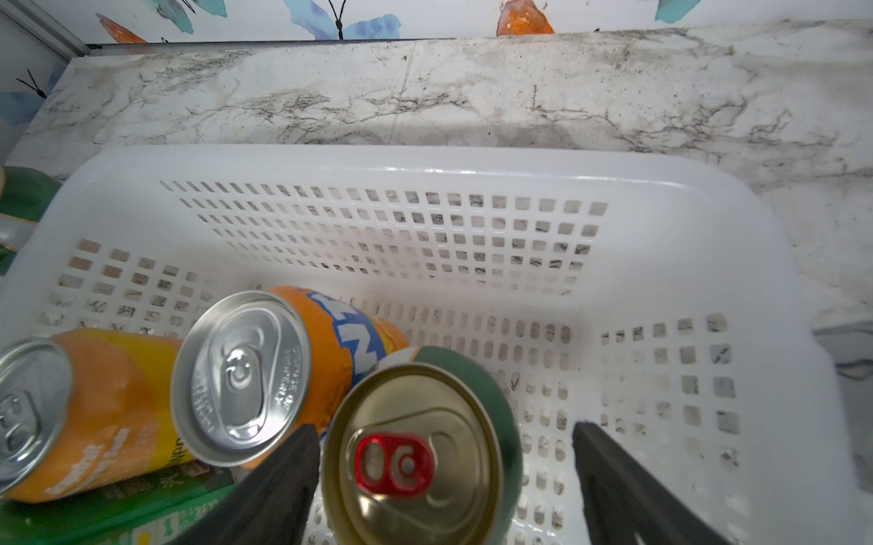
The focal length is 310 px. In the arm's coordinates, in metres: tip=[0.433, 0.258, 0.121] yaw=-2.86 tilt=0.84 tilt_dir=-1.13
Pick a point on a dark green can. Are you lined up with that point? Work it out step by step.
Dark green can: at (415, 453)
Going straight down, the gripper lands at: (440, 445)
Offset right in the picture ≈ -0.004 m
Offset up in the picture ≈ -0.001 m
Picture right, in the arm's axes = (cos(yaw), sin(yaw)) = (cos(-2.86), sin(-2.86)) = (-0.961, -0.278)
Picture up, in the arm's axes = (-sin(yaw), cos(yaw)) = (0.278, -0.961)
Move = offset right × picture right + offset up × picture up = -0.004 × (-0.961, -0.278) + (-0.001) × (0.278, -0.961) = (0.004, 0.002) m
New position = tip + move = (0.433, 0.258) + (0.004, 0.002) = (0.437, 0.260) m
Length of the move = √(0.004² + 0.002²) = 0.004 m
Lined up (within 0.02 m)? 0.004 < 0.02, so yes
